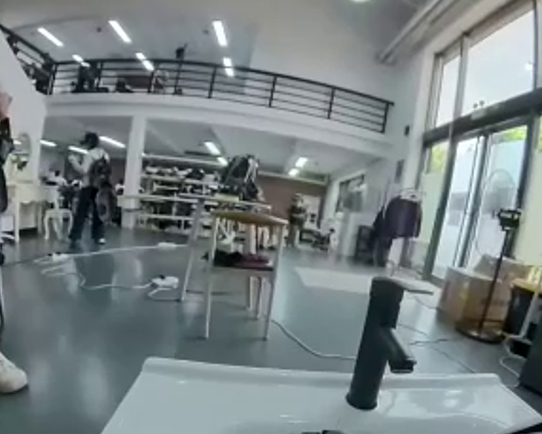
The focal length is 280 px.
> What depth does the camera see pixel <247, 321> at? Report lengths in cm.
172 centimetres or so.
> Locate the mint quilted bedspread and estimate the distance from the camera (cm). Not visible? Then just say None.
None
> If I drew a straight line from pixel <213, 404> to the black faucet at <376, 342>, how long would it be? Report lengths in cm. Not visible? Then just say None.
My estimate is 22 centimetres.
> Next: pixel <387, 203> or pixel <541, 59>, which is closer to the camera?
Pixel <541, 59> is closest.
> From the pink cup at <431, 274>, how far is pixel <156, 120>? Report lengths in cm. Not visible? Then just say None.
None
